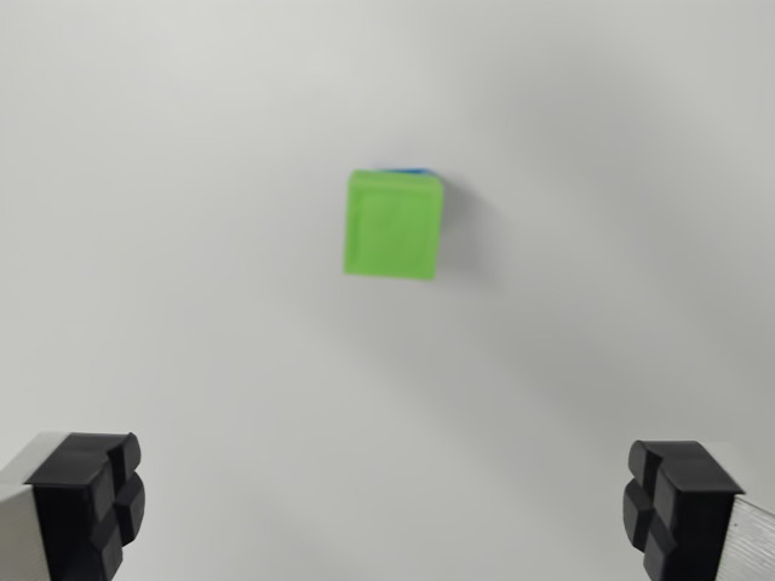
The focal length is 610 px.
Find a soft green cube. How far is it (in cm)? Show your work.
Location: (394, 206)
Edge pixels: (346, 220), (439, 226)
Apparent span = sqrt((439 - 346)^2 + (226 - 220)^2) = 93 px
True span ≈ 5.4 cm
Distance = focal length * true span / apparent span = 610 * 5.4 / 93 = 35.4 cm
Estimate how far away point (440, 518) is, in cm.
52.6
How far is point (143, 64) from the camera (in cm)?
42.8
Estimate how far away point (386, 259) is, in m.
0.36
